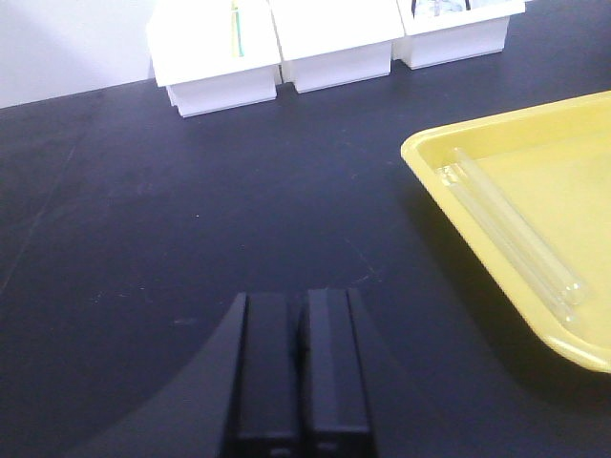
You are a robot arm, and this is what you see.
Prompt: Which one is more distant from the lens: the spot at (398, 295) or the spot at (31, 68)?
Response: the spot at (31, 68)

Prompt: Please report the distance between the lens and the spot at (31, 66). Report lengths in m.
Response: 0.761 m

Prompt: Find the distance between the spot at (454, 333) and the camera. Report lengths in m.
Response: 0.280 m

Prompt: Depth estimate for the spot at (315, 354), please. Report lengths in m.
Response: 0.089 m

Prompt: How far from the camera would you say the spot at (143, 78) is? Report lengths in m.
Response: 0.800 m

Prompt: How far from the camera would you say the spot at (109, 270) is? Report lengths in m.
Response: 0.383 m

